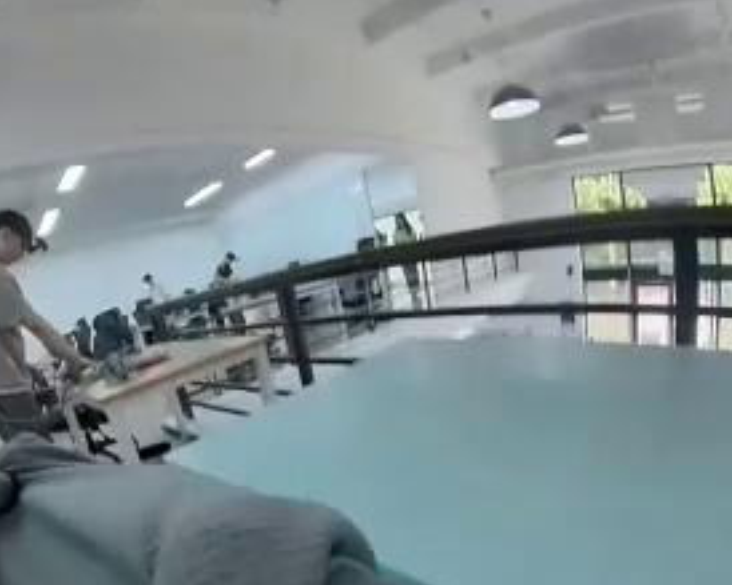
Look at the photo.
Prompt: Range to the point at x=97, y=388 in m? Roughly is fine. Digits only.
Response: 1.4

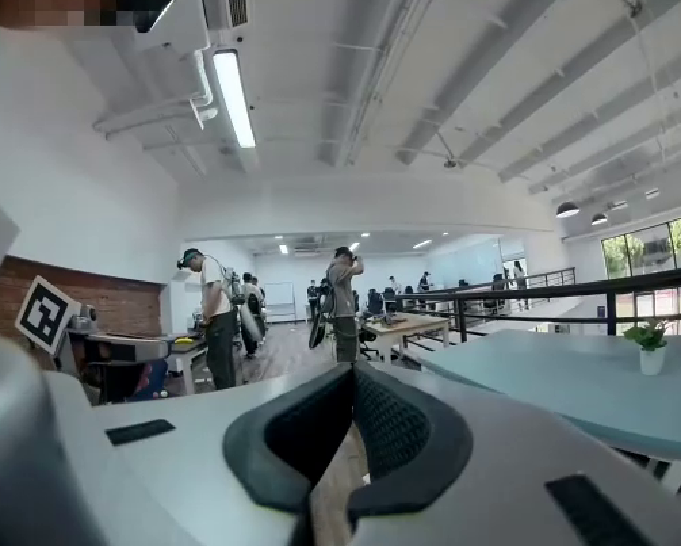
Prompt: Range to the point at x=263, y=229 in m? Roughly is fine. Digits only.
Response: 3.1

